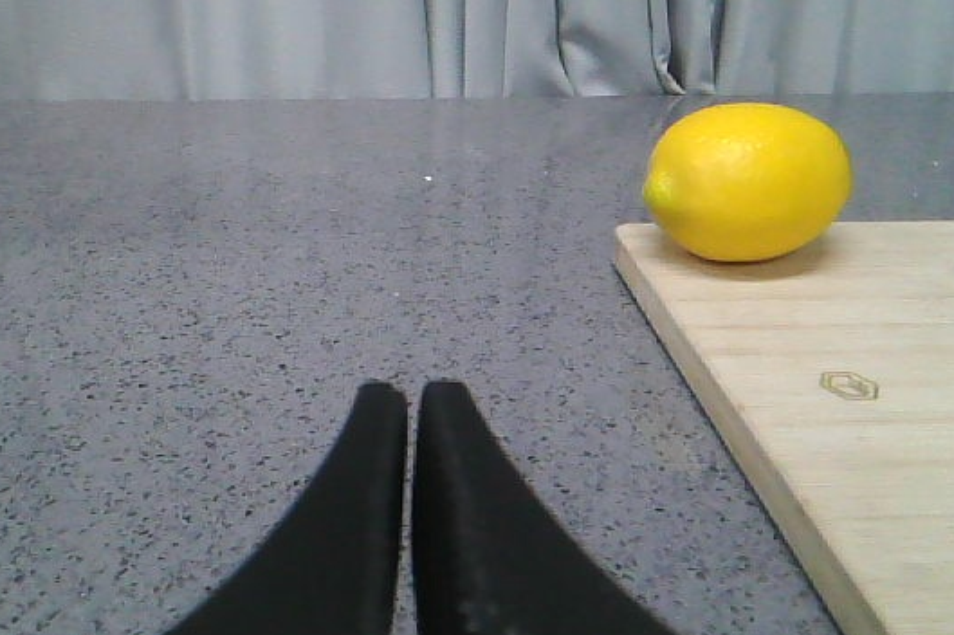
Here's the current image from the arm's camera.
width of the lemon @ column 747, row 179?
7.9 centimeters.
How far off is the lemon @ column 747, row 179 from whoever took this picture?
33.6 centimeters.
